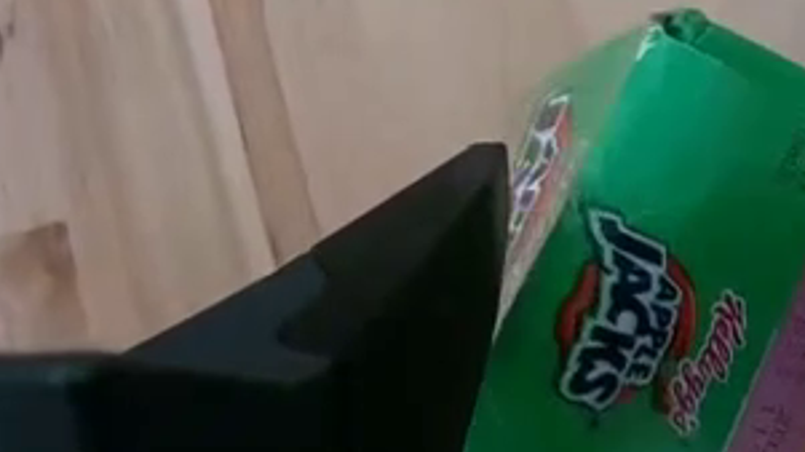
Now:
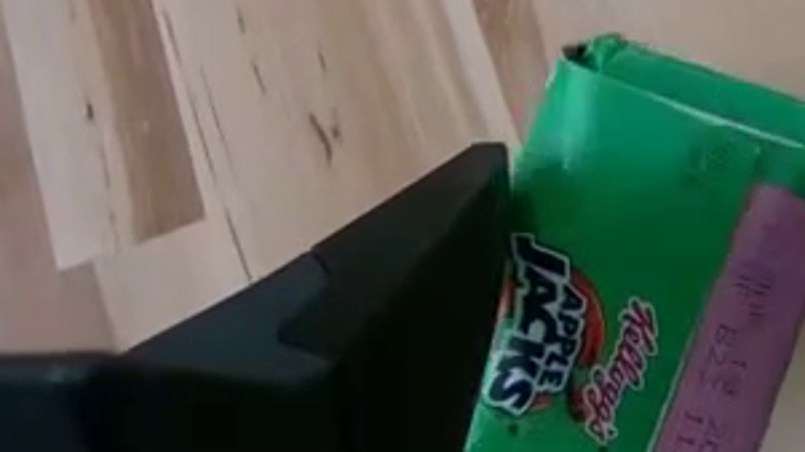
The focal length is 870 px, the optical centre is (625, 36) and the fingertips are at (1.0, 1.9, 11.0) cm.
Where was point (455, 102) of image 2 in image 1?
[156, 9]
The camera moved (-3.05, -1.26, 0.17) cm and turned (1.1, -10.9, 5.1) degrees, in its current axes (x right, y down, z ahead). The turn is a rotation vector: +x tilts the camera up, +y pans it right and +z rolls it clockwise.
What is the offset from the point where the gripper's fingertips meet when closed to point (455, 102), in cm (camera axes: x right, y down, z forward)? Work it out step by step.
In image 1: (156, 9)
Lens distortion: small
With the camera's turn undone = (156, 9) rotated by (-1.1, 10.9, -5.1) degrees = (352, 59)
Parallax in x = 352 - 455 = -103 px
Pixels from centre = 352 - 625 = -273 px
Depth = (focal length * move right - pixels from centre * move ahead) / parallax = (870 * (-3.05) - (-273) * 0.17) / (-103) = (-2653.5 - (-46.41)) / (-103) = -2607.09 / (-103) = 25.3 cm
Right of the camera = (x - centre x) * depth / focal length = (455 - 625) * 25.3 / 870 = -4.9 cm
Down from the camera = (y - centre y) * depth / focal length = (102 - 36) * 25.3 / 870 = 1.9 cm
Offset = (right, down, depth) - fingertips = (-4.9, 1.9, 25.3) - (1.0, 1.9, 11.0) = (-5.9, 0.0, 14.3) cm
Would closing now pinch that exact spot? no
